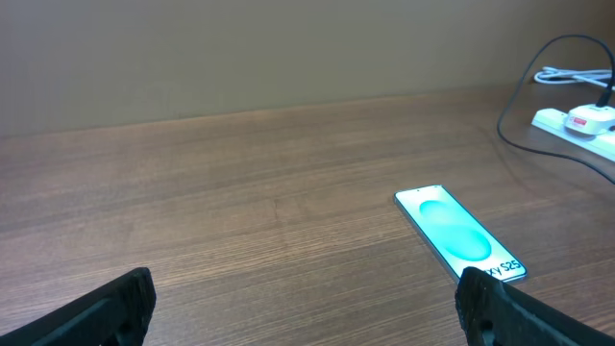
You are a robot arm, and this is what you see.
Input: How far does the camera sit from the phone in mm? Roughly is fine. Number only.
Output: 319
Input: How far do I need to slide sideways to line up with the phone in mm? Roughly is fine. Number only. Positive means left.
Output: -162
